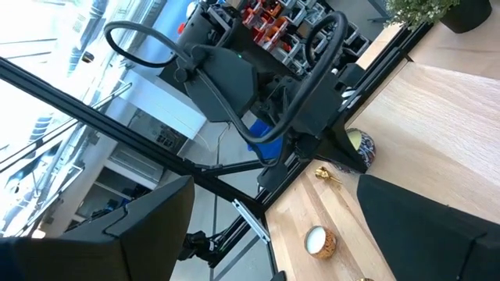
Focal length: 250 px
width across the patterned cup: 6.3 centimeters
